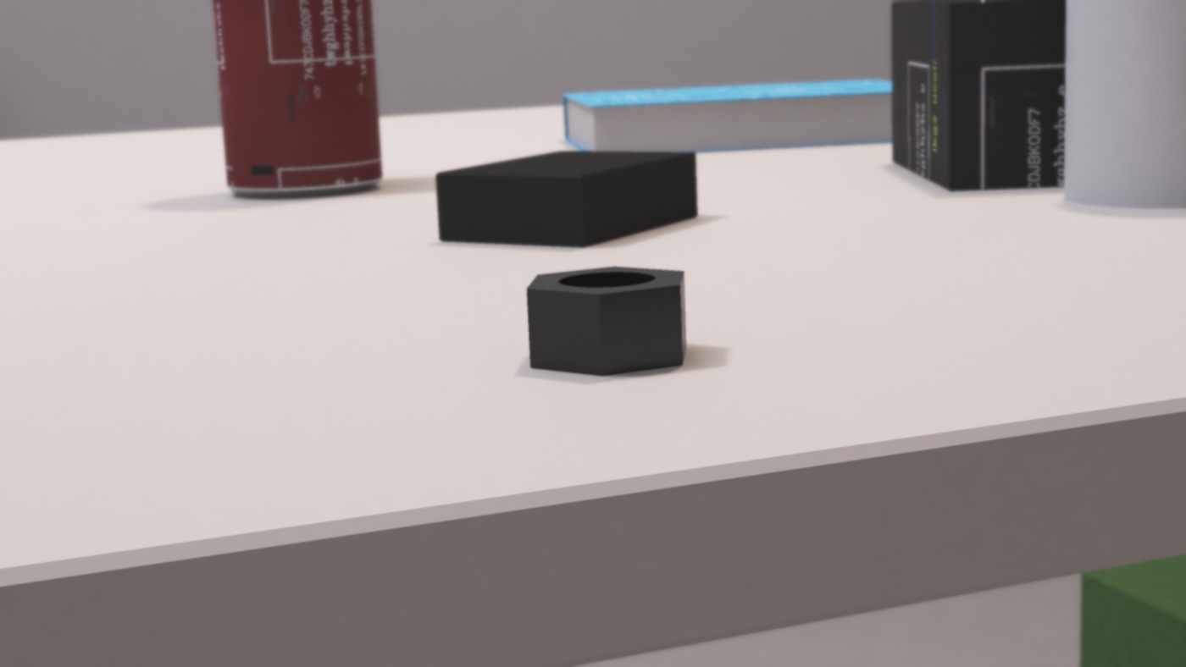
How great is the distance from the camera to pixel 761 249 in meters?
0.518

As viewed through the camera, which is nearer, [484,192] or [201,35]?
[484,192]

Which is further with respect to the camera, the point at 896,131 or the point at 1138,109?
the point at 896,131

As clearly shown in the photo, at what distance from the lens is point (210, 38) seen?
362.6 centimetres

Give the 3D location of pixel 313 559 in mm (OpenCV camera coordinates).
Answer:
(-42, 34, 257)

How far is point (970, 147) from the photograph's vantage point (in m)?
0.640

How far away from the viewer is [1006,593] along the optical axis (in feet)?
8.544

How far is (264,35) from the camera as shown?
69.5 cm

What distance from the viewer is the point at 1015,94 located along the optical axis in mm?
637

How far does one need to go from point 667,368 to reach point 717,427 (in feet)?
0.168

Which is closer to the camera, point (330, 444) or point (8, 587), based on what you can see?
point (8, 587)

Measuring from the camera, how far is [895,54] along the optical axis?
2.434 ft

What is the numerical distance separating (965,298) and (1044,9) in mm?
247

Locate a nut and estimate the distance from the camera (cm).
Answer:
(606, 320), 34.9 cm

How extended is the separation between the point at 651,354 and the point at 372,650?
11.2cm

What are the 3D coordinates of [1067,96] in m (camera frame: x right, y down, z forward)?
(0.165, -0.082, 0.599)

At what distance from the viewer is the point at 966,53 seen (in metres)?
0.634

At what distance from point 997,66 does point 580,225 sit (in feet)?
0.638
